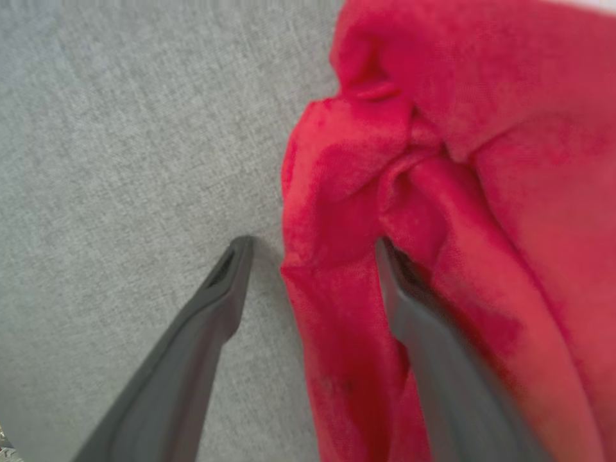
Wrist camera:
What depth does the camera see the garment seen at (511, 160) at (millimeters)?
Approx. 61 millimeters.
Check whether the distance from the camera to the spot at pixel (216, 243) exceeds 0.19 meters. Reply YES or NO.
NO.
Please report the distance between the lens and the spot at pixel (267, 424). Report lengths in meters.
Approx. 0.118 meters.
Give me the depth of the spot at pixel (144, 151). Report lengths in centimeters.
Approx. 9.3 centimeters.
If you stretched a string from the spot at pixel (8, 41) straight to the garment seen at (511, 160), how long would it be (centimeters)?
Approx. 14.1 centimeters.
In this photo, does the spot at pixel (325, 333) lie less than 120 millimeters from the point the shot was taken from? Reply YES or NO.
YES.
